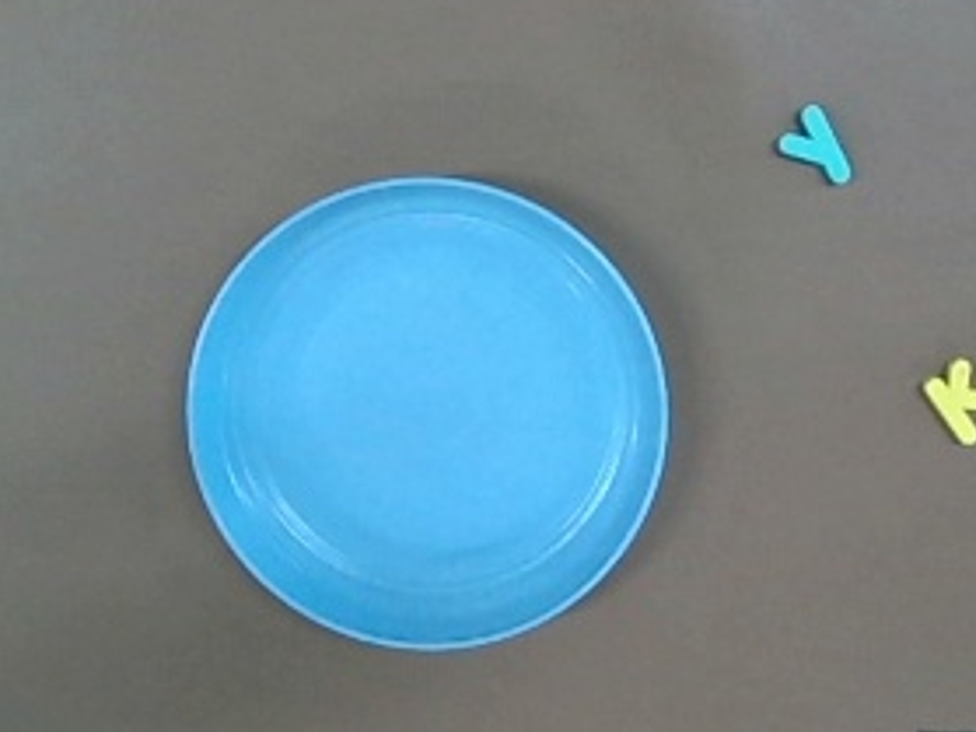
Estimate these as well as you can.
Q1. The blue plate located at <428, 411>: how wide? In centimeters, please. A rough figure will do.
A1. 20 centimeters

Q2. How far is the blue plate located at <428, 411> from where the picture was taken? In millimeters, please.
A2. 578 millimeters

